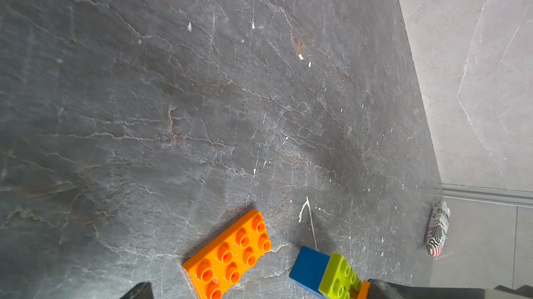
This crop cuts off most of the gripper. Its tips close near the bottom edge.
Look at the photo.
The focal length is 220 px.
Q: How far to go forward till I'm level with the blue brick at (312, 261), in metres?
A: Still 0.089 m.
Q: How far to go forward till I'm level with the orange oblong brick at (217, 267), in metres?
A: Still 0.042 m.
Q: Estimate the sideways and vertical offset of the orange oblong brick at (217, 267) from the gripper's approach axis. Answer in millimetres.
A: You'd move 27 mm to the left and 31 mm down.
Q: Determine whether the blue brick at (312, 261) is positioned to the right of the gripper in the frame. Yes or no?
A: Yes.
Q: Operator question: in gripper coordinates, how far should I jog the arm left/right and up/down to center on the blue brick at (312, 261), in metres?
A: The sideways and vertical offset from the gripper's axis to the blue brick at (312, 261) is 0.050 m to the right and 0.078 m down.
